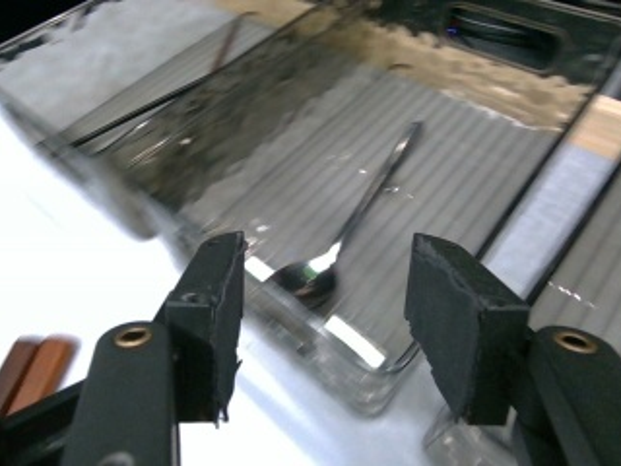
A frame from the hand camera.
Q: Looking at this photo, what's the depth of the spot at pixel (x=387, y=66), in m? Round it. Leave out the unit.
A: 0.36
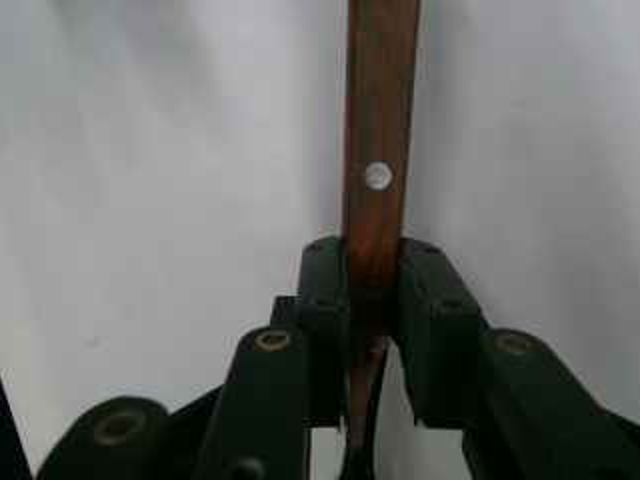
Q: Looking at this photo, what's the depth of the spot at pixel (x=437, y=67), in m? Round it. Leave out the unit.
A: 0.12
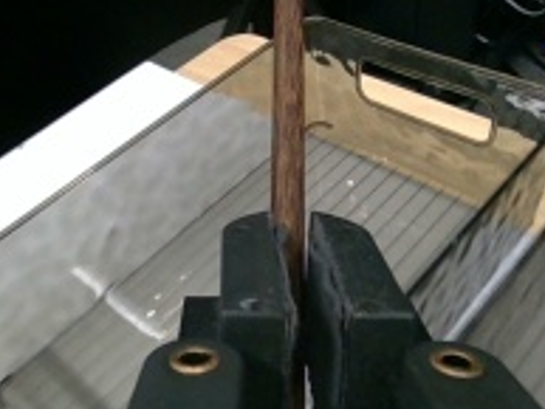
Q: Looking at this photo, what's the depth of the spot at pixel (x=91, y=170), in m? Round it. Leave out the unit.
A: 0.28
